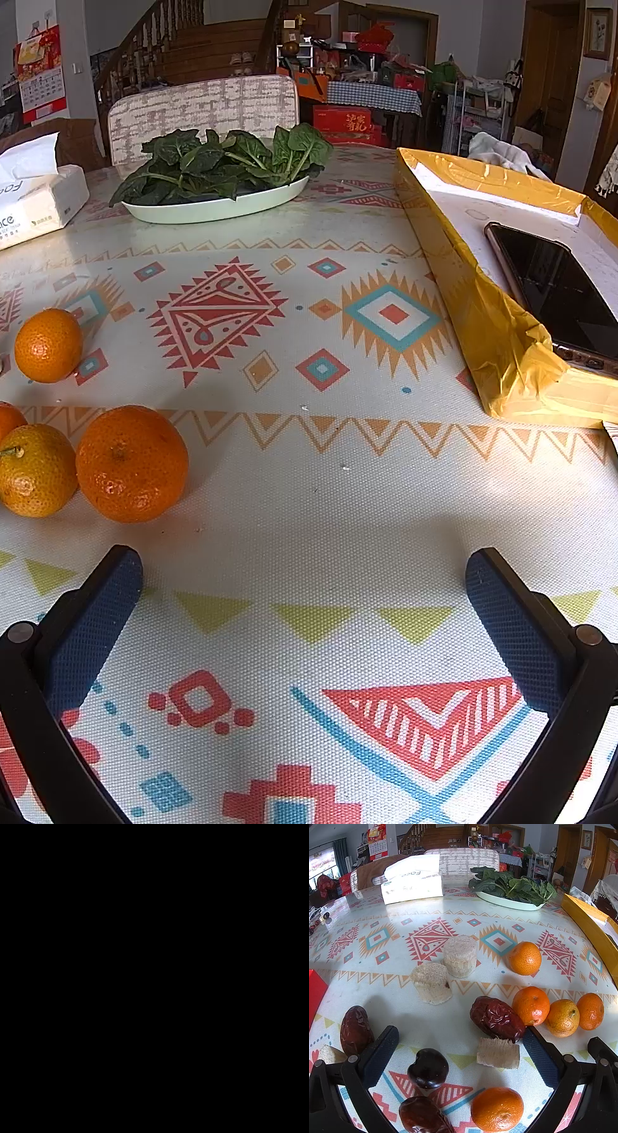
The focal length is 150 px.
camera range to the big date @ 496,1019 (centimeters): 9.7
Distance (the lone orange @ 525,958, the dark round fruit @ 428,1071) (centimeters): 12.4
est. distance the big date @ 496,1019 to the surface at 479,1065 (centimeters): 4.0
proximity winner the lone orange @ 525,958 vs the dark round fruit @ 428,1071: dark round fruit
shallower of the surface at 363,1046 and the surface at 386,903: surface at 363,1046
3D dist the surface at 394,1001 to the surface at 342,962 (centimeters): 13.1
